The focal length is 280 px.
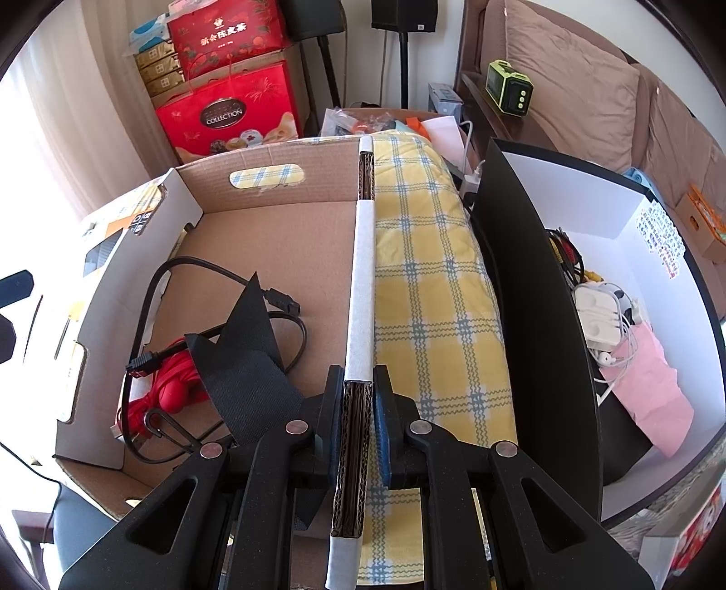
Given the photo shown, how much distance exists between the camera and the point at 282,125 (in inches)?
21.52

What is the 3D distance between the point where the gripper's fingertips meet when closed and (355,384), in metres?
0.03

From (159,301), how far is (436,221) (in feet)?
0.78

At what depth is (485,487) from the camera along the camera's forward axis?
0.06 metres

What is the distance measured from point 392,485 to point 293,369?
106 millimetres

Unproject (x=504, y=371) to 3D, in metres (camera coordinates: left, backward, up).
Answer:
(-0.090, -0.150, -0.042)

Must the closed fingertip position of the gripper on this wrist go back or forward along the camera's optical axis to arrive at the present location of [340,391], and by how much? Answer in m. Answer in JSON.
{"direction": "back", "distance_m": 0.032}

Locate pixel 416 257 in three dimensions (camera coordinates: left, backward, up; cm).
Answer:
(-4.4, -19.8, 3.2)

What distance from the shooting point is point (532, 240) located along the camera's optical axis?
172mm

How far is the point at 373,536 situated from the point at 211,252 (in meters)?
0.24

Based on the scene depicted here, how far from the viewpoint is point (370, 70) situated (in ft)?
2.36

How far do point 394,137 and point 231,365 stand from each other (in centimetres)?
29.5

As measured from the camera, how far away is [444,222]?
0.21 m

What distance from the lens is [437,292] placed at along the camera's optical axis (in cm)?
18.2

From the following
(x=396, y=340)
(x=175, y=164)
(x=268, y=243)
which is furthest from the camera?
(x=175, y=164)

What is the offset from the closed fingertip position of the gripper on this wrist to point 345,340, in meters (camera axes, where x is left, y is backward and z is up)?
(0.008, -0.037, 0.013)

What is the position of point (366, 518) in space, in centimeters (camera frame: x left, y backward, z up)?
(-0.5, -11.4, -11.2)

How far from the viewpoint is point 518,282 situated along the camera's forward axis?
7.80 inches

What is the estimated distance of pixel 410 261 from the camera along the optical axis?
7.73 inches

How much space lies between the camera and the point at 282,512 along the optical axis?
0.05 metres

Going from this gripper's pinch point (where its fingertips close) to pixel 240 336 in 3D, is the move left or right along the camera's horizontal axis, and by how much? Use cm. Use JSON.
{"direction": "left", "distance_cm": 6.5}

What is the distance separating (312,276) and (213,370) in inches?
3.67

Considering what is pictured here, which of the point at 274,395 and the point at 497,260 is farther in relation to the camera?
the point at 497,260

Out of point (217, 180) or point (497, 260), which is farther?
point (497, 260)

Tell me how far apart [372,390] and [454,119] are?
756 millimetres

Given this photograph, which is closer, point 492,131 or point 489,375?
point 489,375

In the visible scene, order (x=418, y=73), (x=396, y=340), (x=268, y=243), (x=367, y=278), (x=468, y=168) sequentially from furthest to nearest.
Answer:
1. (x=418, y=73)
2. (x=468, y=168)
3. (x=268, y=243)
4. (x=396, y=340)
5. (x=367, y=278)
